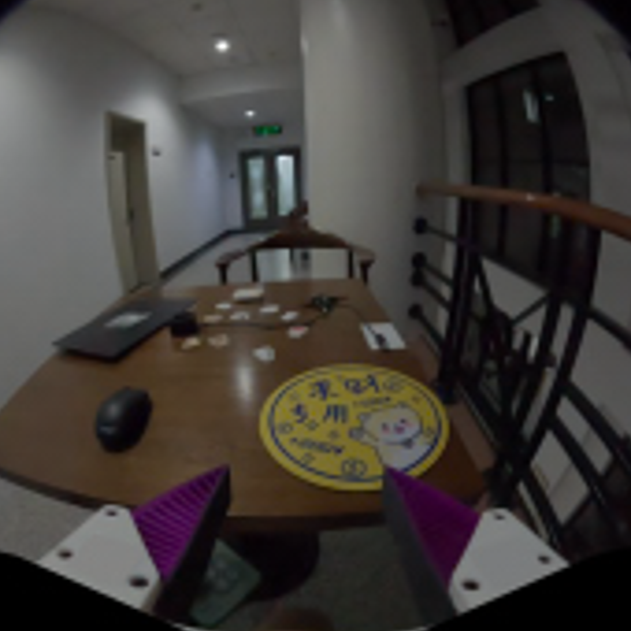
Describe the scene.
A gripper with purple ridged fingers points toward a brown wooden table holding a black mouse, a dark flat laptop-like object, a round yellow mat with a cartoon character, and some scattered small pale items. A wooden chair stands at the far side, with a dim hallway leading to double doors behind it. A dark metal railing with a wooden handrail runs along the right.
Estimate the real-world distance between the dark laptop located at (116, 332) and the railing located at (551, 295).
98.4 centimeters
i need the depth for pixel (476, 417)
120.6 centimeters
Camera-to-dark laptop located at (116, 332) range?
57.9 centimeters
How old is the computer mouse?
The photo can't show how old the mouse is.
